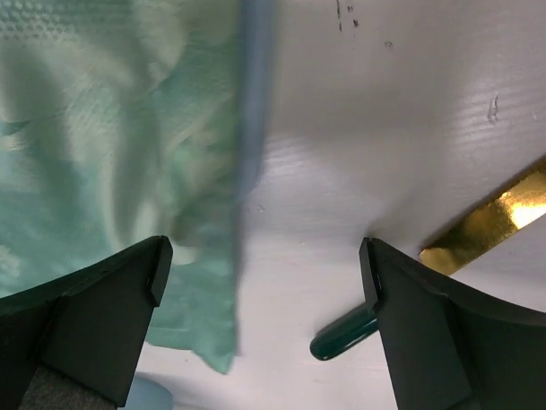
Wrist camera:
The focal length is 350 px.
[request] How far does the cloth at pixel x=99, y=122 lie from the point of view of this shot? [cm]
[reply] about 14.0 cm
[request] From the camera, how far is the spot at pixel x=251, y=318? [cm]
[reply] about 20.7 cm
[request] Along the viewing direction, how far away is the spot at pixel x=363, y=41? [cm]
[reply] about 10.0 cm
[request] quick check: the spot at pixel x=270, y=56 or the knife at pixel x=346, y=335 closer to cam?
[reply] the spot at pixel x=270, y=56
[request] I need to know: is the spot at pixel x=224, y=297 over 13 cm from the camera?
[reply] yes
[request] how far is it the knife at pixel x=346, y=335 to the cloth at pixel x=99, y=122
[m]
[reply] about 0.153 m
